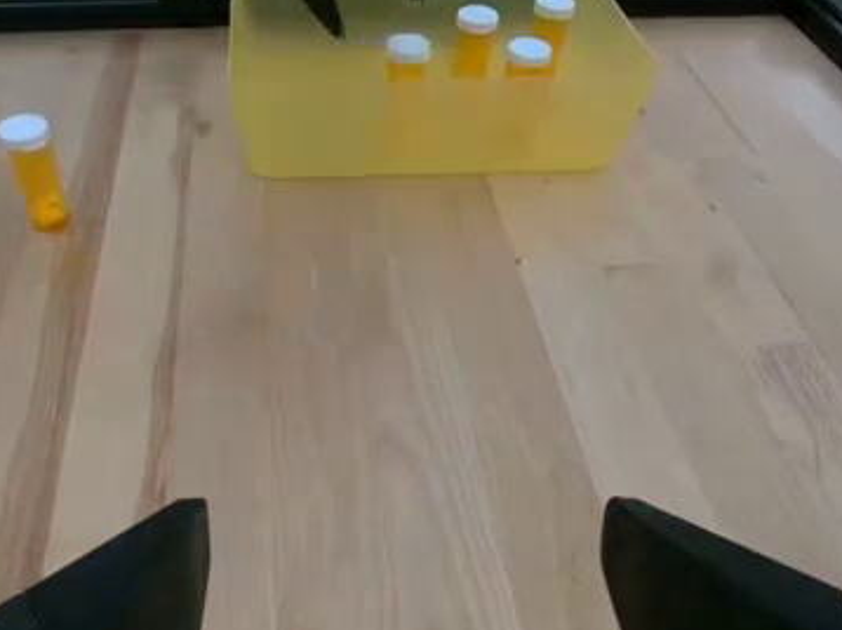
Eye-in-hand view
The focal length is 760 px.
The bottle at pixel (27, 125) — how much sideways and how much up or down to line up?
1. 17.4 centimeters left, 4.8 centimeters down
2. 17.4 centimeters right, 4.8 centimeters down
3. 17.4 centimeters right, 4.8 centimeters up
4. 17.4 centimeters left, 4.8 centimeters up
4. 17.4 centimeters left, 4.8 centimeters up
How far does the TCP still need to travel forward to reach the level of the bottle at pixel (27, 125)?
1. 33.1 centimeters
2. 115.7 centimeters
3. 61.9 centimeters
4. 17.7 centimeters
1. 33.1 centimeters
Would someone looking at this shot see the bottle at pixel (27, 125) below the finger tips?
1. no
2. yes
1. no
